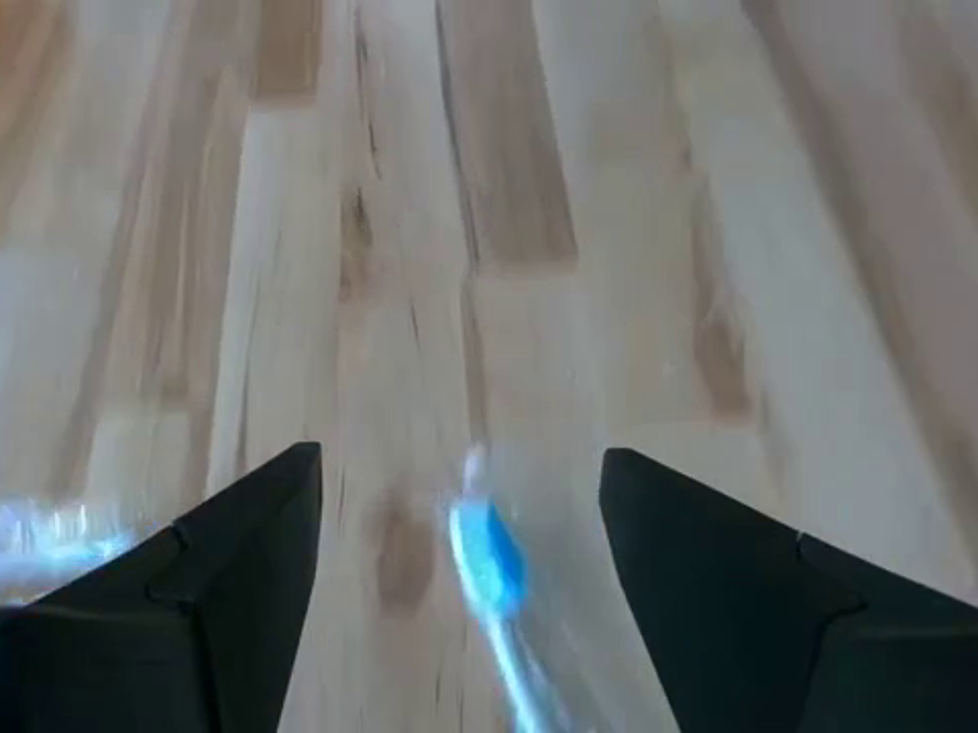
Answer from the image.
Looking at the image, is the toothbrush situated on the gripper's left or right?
right

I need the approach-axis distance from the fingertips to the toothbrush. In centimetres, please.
roughly 6.9 cm

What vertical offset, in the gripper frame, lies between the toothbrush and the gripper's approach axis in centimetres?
6.1 cm down

